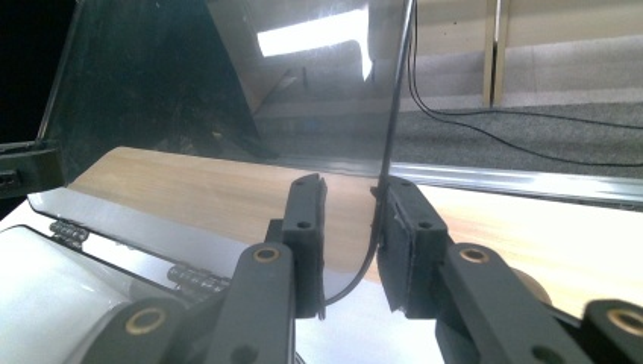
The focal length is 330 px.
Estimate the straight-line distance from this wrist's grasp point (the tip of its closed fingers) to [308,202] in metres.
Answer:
0.029

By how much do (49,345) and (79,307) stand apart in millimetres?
29

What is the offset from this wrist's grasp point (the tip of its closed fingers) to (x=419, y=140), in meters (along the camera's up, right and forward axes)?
(0.166, 0.376, 1.176)

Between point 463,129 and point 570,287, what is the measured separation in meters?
1.160

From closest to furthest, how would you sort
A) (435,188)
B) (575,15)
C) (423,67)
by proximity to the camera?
1. (435,188)
2. (575,15)
3. (423,67)

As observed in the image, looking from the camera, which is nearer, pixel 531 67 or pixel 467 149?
pixel 467 149

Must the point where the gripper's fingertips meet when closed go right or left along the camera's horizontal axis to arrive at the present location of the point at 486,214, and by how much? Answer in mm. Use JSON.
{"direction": "right", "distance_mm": 113}

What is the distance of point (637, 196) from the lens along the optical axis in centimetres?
88.7

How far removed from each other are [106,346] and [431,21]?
1.272 m

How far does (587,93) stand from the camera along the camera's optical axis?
1.192 metres

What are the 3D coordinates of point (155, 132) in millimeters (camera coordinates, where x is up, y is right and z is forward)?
(27, -93, 185)

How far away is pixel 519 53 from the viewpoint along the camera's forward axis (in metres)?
1.453

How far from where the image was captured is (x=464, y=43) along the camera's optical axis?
44.66 inches

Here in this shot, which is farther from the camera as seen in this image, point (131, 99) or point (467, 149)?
point (467, 149)

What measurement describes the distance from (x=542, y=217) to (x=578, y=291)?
2.15 inches

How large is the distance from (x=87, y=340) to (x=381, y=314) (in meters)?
0.217

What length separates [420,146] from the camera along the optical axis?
4.153 ft

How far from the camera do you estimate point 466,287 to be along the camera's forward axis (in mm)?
59

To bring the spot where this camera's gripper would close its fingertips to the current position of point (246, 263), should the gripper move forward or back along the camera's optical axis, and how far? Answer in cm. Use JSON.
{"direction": "back", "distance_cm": 4.6}

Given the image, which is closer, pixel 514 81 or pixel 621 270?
pixel 621 270

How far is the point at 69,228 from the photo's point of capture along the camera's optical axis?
0.178 metres

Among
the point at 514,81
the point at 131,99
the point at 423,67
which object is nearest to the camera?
the point at 131,99

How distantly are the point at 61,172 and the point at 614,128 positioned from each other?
55.88 inches

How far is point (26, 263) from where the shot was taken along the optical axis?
0.683 feet

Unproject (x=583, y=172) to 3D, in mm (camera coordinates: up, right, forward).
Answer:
(27, 790, 985)

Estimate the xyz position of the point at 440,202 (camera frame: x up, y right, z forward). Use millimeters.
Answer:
(-17, 95, 262)

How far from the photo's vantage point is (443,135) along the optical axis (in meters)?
1.264
